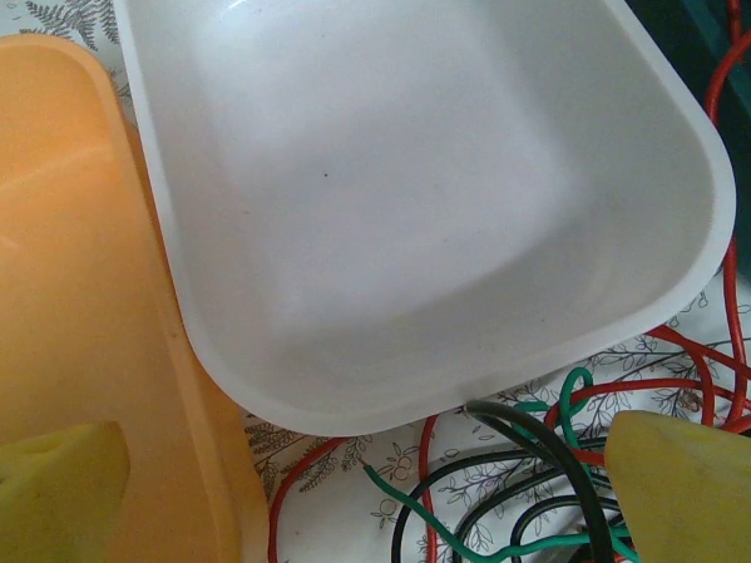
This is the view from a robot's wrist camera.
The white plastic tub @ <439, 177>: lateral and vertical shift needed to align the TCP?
0.034 meters to the right / 0.012 meters up
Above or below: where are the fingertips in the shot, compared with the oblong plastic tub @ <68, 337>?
Below
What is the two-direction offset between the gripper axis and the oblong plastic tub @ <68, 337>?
0.129 meters to the left / 0.052 meters down
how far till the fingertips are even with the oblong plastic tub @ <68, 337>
Roughly 0.109 meters
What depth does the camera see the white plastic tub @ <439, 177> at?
Roughly 0.214 meters
